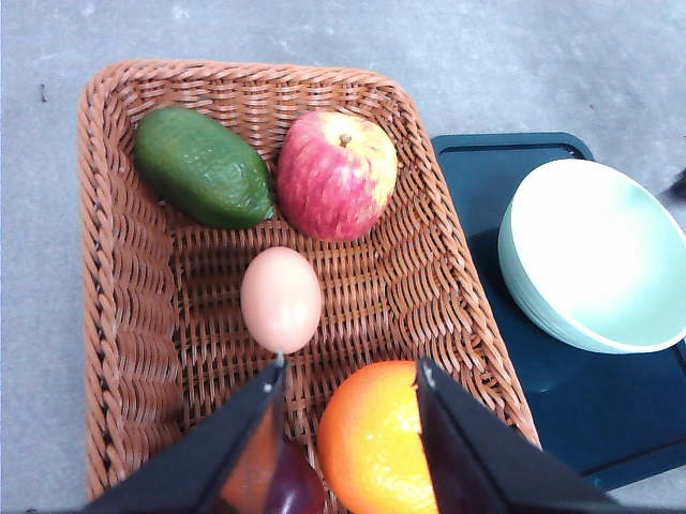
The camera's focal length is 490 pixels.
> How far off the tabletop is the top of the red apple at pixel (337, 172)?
Measured up from the tabletop, the highest point of the red apple at pixel (337, 172) is at 3.3 inches.
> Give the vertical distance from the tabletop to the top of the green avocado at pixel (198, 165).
The top of the green avocado at pixel (198, 165) is 2.7 inches above the tabletop.
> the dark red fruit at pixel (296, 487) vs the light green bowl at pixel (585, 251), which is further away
Comparing how far the dark red fruit at pixel (296, 487) and the light green bowl at pixel (585, 251) are from the camera, the farther is the light green bowl.
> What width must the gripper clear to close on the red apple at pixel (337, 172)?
To grasp the red apple at pixel (337, 172), the gripper must open about 2.6 inches.
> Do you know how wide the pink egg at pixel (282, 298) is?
The pink egg at pixel (282, 298) measures 1.7 inches across.
